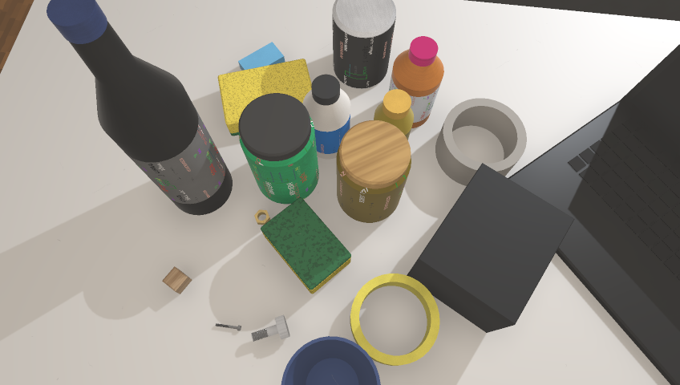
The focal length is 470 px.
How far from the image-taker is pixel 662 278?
1.718 feet

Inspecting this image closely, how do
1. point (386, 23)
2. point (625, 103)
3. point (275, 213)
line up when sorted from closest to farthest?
1. point (386, 23)
2. point (275, 213)
3. point (625, 103)

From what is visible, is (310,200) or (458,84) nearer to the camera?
(310,200)

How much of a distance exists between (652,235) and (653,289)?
0.063 metres

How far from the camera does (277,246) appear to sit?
0.515m

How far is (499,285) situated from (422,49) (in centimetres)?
25.5

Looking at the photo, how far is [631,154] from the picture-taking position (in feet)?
1.900

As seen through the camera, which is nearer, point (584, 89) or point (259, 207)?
point (259, 207)

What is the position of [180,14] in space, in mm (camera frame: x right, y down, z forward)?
(-228, -255, 672)

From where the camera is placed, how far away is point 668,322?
1.662 feet

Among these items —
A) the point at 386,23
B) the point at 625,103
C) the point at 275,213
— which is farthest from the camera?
the point at 625,103

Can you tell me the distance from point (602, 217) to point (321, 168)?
339 mm

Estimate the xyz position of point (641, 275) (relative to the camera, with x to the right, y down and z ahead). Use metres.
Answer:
(0.338, 0.093, 0.525)

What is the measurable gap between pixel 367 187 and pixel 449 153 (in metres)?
0.138

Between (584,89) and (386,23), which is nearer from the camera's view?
(386,23)

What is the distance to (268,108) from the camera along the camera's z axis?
463 millimetres

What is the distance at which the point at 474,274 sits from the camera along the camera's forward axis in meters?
0.446

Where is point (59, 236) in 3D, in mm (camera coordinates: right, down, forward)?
(-331, 52, 553)

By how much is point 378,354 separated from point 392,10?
379mm

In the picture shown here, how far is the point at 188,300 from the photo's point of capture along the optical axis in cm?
52.6

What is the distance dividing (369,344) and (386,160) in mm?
192

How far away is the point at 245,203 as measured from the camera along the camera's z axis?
0.568 meters

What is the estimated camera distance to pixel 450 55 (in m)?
0.647
